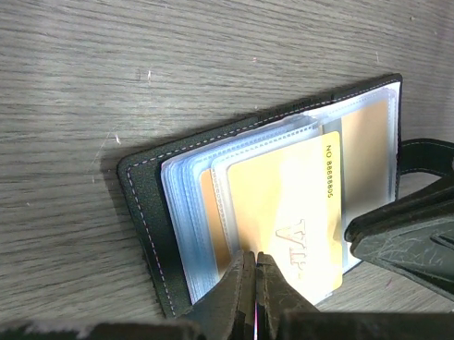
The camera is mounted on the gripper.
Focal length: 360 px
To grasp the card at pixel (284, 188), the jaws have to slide right.
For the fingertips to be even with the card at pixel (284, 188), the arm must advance 27 mm.
